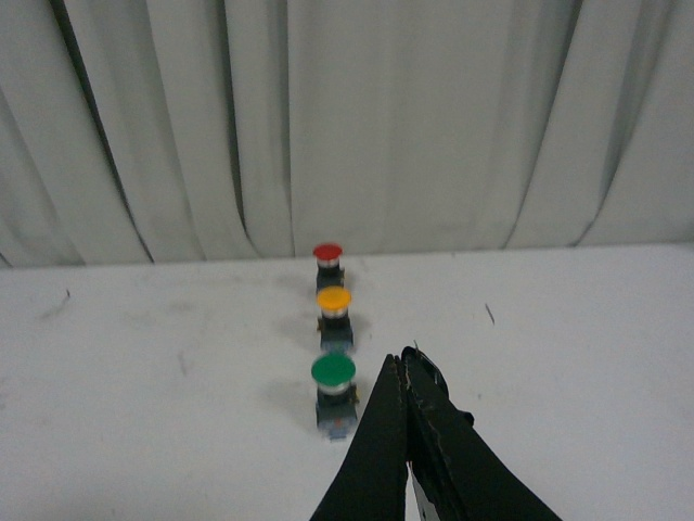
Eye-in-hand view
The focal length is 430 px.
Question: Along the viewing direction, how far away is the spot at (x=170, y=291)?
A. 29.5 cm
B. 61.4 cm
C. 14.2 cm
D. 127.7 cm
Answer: B. 61.4 cm

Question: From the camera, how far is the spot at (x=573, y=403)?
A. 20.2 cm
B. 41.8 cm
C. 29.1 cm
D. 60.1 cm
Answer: B. 41.8 cm

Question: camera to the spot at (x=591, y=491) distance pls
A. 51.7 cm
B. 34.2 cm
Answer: B. 34.2 cm

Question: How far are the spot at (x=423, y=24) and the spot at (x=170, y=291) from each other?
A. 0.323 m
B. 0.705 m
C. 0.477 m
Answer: C. 0.477 m

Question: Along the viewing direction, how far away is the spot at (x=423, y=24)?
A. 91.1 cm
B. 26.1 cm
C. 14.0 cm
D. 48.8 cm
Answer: D. 48.8 cm

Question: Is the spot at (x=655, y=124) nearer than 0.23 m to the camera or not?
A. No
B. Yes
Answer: A. No

